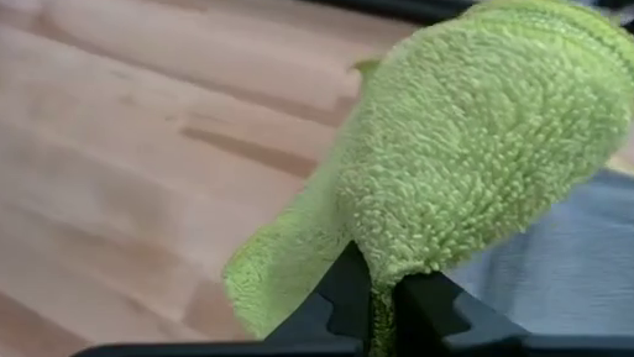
Figure out the depth difference between point (33, 116) and the closer lime green microfiber towel at pixel (481, 140) The extra depth of point (33, 116) over the lime green microfiber towel at pixel (481, 140) is 30.0 centimetres.
Figure out the depth difference between point (14, 83) and the closer grey towel at pixel (630, 245) The extra depth of point (14, 83) over the grey towel at pixel (630, 245) is 16.9 centimetres.
Figure out the depth difference between point (59, 239) and the closer point (402, 225) The extra depth of point (59, 239) over point (402, 225) is 26.4 centimetres.
Figure out the depth difference between point (627, 250) and the closer point (295, 326) The extra depth of point (627, 250) over point (295, 326) is 17.5 centimetres.
Please report the distance between the lens and point (394, 74). From the lens, point (394, 74) is about 10.2 centimetres away.
Please estimate how far the lime green microfiber towel at pixel (481, 140) lies from the grey towel at pixel (630, 245). The grey towel at pixel (630, 245) lies at a distance from the lime green microfiber towel at pixel (481, 140) of about 22.3 centimetres.
